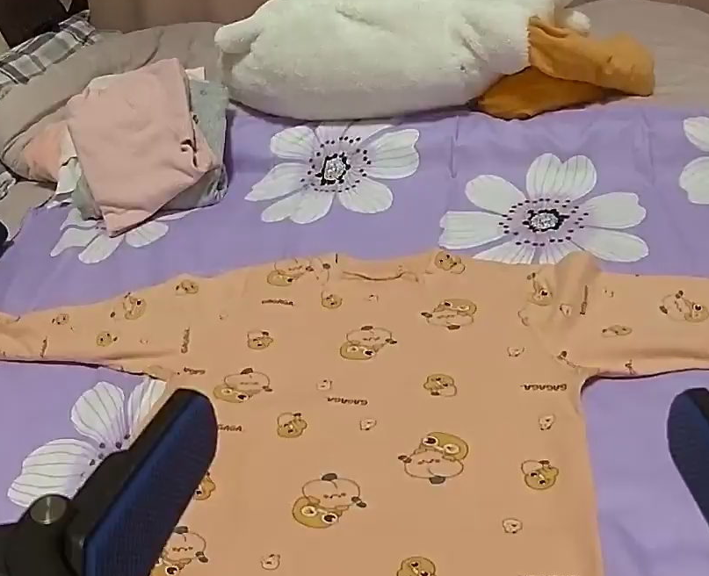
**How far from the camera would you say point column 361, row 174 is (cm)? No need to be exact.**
72 centimeters

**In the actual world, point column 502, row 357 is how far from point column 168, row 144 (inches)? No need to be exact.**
22 inches

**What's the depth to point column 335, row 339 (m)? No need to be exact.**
0.48 meters

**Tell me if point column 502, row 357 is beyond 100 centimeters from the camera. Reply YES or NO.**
NO

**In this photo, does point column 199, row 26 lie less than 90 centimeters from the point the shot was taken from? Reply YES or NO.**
NO

